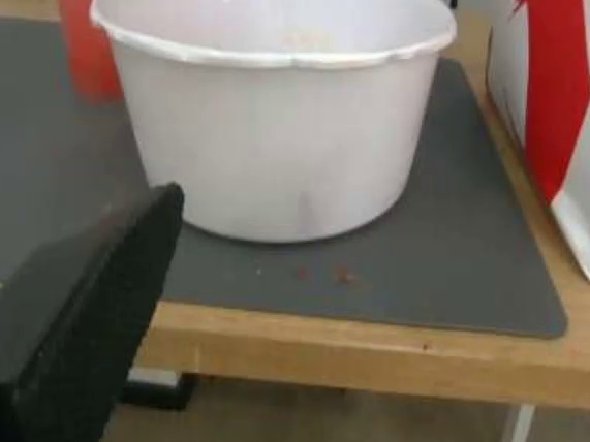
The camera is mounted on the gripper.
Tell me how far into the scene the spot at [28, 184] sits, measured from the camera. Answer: 35.0 cm
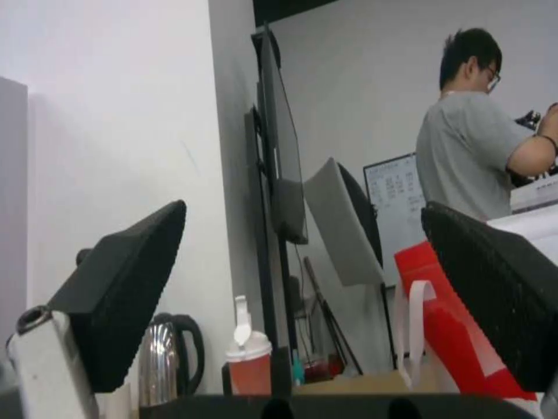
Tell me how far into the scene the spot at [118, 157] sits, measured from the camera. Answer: 109.9 cm
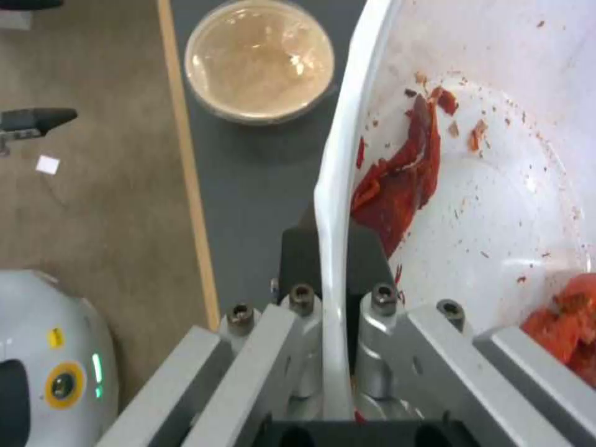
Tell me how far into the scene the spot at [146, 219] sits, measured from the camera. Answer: 115.1 cm
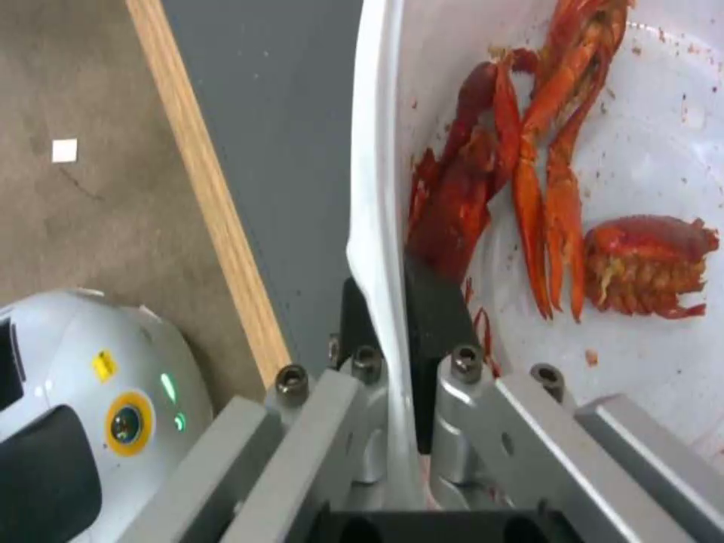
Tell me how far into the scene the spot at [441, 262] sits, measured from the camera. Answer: 11.9 cm
